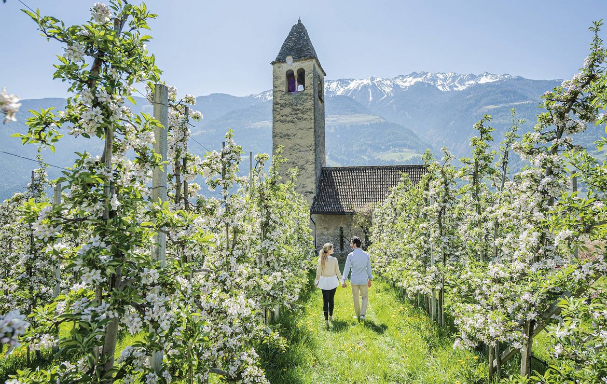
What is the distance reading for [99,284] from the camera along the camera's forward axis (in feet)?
7.67

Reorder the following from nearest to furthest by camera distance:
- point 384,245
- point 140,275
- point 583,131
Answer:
point 140,275 < point 583,131 < point 384,245

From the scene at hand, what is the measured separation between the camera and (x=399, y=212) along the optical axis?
39.7ft

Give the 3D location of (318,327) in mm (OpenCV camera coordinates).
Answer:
(357, 3273, 7539)

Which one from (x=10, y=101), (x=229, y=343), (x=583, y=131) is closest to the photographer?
(x=10, y=101)

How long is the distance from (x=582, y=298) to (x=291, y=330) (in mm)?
5315

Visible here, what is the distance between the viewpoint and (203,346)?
3266 mm

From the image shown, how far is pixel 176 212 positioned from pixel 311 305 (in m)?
7.41

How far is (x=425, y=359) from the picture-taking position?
18.4 ft

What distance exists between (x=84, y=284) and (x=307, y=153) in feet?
69.0

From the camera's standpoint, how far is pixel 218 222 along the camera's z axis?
209 inches

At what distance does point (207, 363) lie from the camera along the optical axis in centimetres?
323

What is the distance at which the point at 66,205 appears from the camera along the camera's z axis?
2.31 metres

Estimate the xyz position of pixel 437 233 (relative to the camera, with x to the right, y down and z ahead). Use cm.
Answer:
(288, 89, 675)

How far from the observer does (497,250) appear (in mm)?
6398

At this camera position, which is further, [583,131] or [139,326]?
[583,131]

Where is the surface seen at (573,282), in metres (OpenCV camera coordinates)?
(2.66, 0.89, 3.08)

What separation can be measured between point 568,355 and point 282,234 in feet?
16.4

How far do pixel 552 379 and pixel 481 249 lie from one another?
3628 millimetres

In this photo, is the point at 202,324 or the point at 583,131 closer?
the point at 202,324

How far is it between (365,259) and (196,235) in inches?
226

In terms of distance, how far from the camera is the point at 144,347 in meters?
2.68

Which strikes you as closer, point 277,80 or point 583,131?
point 583,131
